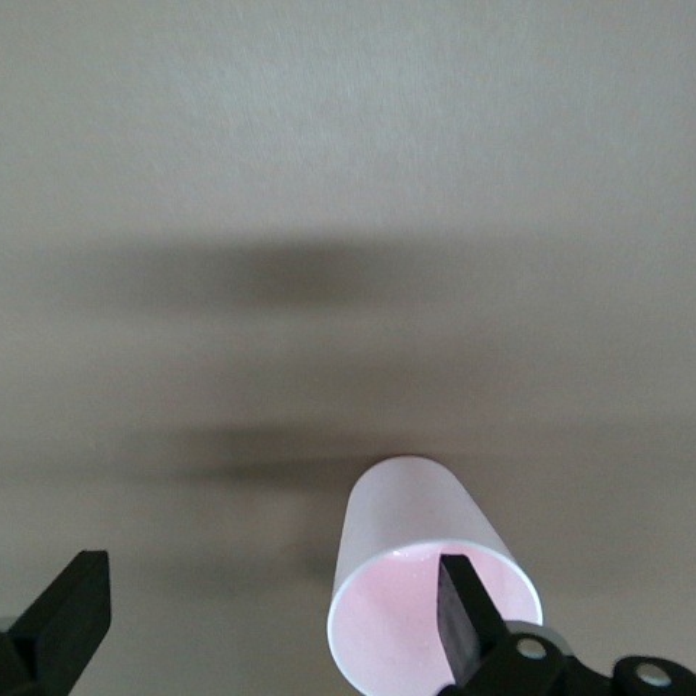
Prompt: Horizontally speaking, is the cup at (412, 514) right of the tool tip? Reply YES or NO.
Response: YES

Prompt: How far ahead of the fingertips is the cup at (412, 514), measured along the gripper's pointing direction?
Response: 4.5cm

